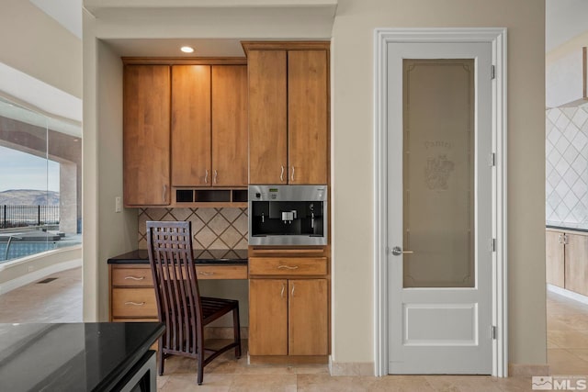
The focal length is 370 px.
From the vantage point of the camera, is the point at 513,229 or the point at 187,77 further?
the point at 187,77

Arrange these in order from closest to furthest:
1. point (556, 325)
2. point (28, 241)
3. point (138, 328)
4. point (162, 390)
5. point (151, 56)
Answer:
point (138, 328)
point (162, 390)
point (151, 56)
point (556, 325)
point (28, 241)

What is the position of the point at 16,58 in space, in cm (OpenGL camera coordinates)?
(-280, 139, -370)

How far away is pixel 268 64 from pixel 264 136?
1.87 ft

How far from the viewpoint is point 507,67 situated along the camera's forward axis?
2.71 metres

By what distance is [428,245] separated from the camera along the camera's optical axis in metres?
2.72

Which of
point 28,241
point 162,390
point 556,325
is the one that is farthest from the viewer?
point 28,241

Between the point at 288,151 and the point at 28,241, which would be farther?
the point at 28,241

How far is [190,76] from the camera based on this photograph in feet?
10.7

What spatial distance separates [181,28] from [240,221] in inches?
67.7

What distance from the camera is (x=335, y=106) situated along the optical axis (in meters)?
2.75

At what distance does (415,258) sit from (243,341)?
1763 mm

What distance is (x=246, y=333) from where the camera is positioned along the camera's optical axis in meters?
3.47

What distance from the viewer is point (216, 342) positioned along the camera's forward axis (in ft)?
11.1

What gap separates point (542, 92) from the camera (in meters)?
2.70

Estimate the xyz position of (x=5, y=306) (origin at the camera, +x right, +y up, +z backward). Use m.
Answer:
(-3.60, -1.37, -4.58)

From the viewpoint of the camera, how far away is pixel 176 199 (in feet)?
10.8

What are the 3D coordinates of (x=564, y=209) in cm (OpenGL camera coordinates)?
(376, -19, -511)

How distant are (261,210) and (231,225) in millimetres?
591

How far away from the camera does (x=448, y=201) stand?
2.73 m

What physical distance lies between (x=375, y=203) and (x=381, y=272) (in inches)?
20.0

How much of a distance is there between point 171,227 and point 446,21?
250 centimetres

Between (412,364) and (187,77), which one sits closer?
(412,364)
